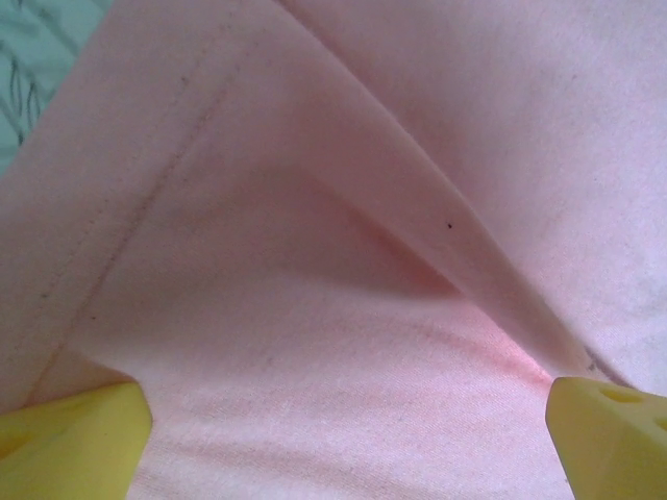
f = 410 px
Relative to the camera, pixel [397, 377] sits at a depth of 12 centimetres.
Relative to the camera, pixel [72, 465] sits at a depth of 7 centimetres.
Relative to the camera, pixel [604, 131] sits at a depth of 13 centimetres.
Relative to the camera, pixel [241, 89] sits at a depth of 9 centimetres.
Relative to the camera, pixel [313, 204] sits at a depth of 10 centimetres.
Relative to the camera, pixel [609, 103] sits at a depth of 13 centimetres.
The 3D distance between pixel [313, 204] and pixel [143, 106] comes to 4 centimetres.
